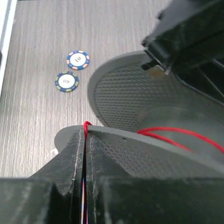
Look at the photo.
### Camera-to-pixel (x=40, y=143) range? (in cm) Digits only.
37.0

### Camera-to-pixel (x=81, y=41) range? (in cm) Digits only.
45.5

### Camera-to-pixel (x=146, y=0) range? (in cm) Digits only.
50.2

